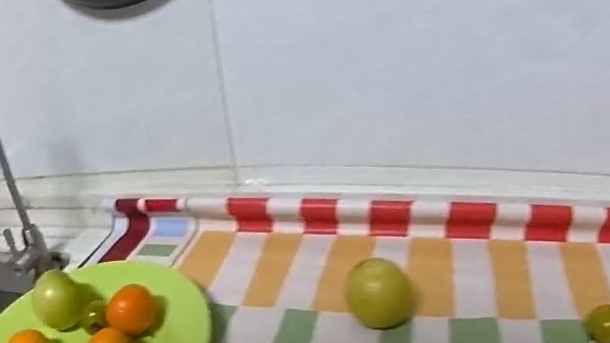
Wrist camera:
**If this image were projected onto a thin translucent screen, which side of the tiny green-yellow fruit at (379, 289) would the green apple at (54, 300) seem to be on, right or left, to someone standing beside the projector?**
left

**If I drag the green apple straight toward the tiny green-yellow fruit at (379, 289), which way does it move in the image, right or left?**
right

